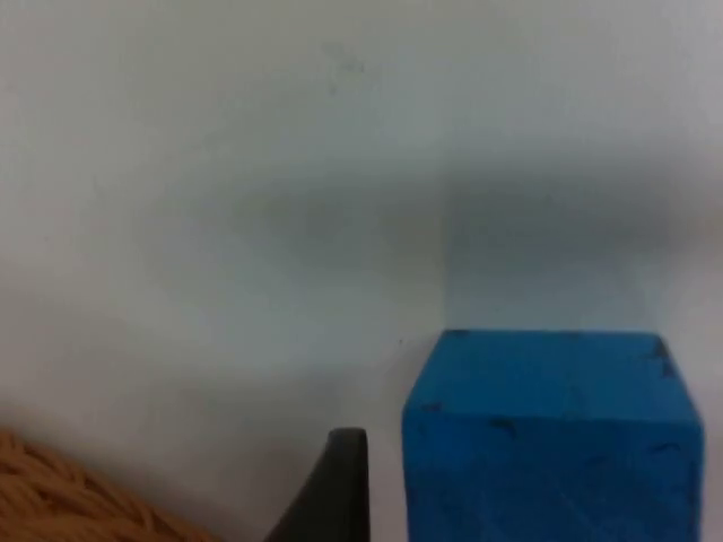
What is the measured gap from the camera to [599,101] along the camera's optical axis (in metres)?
0.15

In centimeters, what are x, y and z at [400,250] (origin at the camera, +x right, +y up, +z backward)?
(0.8, 0.8, -16.5)

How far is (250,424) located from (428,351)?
0.06m

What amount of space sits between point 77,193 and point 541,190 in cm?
12.1

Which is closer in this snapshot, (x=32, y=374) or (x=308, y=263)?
(x=308, y=263)

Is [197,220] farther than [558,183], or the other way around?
[197,220]

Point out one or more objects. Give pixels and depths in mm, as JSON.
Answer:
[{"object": "blue cube", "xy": [555, 435], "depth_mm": 112}]

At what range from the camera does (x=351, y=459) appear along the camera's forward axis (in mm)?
103

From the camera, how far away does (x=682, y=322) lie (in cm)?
15.1

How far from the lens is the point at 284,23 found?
0.530ft

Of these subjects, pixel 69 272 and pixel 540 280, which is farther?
pixel 69 272

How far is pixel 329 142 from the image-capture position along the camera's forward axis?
16.5cm

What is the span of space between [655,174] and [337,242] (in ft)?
0.24

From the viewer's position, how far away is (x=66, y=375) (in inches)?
7.92

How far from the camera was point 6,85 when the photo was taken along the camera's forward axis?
0.19 m

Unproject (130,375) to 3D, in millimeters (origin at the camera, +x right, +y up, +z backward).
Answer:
(-66, -26, -195)

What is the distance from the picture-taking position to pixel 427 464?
0.392 ft

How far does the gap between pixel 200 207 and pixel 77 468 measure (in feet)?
0.29
